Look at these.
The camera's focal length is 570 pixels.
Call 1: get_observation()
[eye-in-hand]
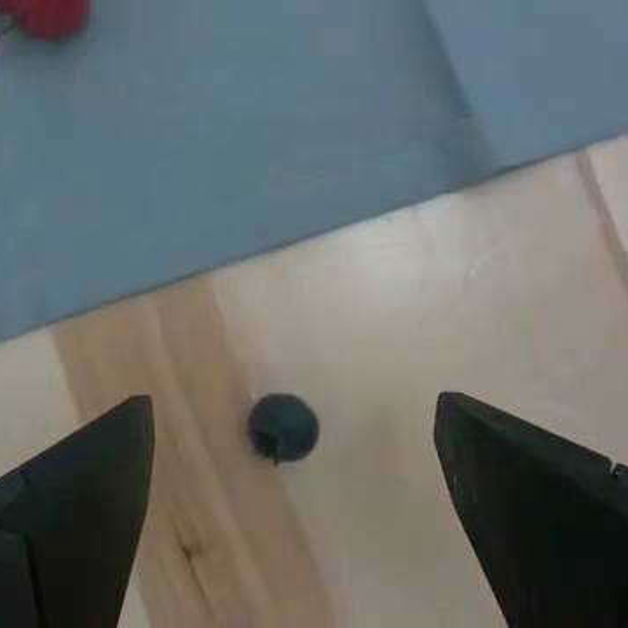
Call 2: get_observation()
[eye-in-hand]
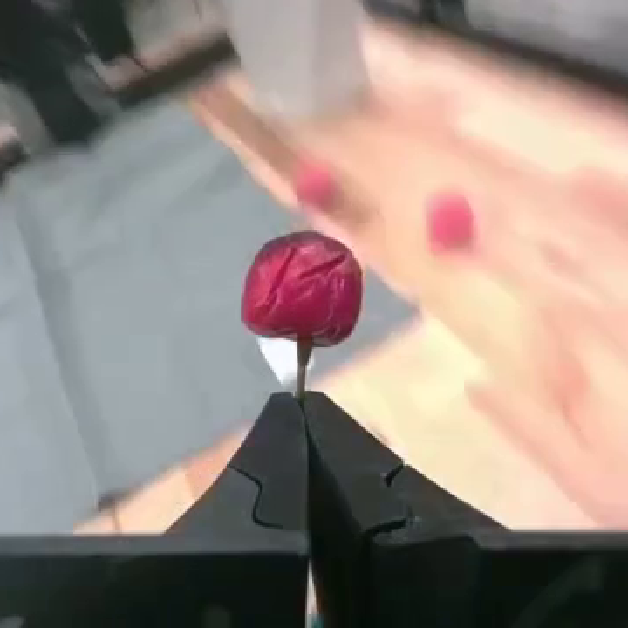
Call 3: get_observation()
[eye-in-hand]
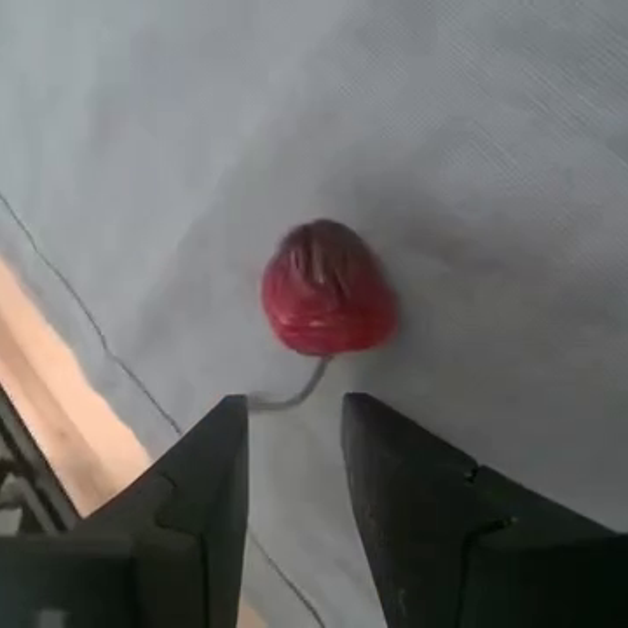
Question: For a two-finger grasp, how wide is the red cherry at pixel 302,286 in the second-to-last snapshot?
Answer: 24 mm

